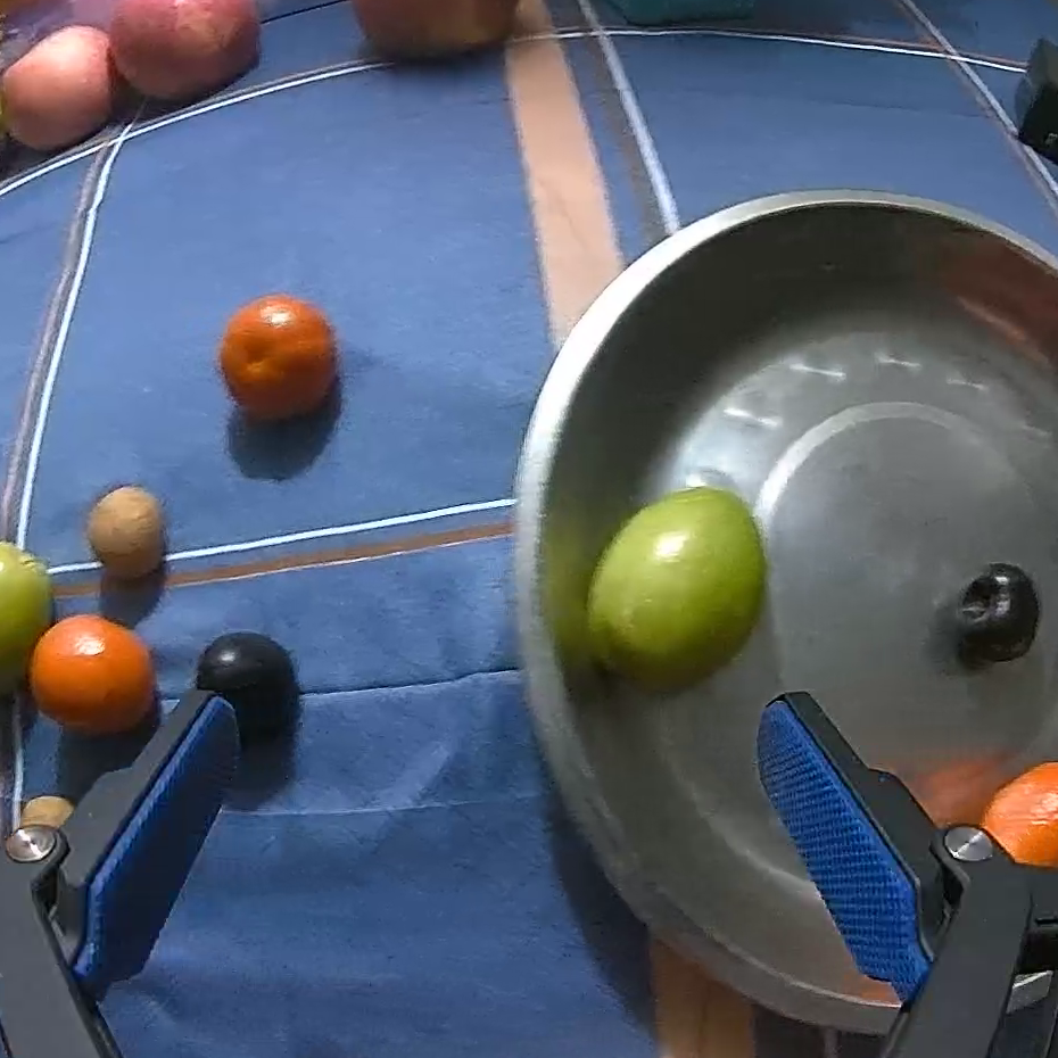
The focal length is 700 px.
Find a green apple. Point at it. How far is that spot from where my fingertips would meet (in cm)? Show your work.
Where the fingertips would meet: at (498, 700), depth: about 12.9 cm
Green apple: at (676, 586), depth: about 14.4 cm
Forward = object depth - fingertip depth = 14.4 - 12.9 = 1.5 cm
Right of the fingertips: about 3.8 cm
Down from the fingertips: about -2.0 cm
Total distance = sqrt(forward^2 + right^2 + down^2) = sqrt(1.5^2 + 3.8^2 + (-2.0)^2) = 4.5 cm
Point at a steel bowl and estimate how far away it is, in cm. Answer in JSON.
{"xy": [923, 406], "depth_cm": 19.0}
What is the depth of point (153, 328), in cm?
23.1
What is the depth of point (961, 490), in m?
0.179
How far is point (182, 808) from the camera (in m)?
0.086
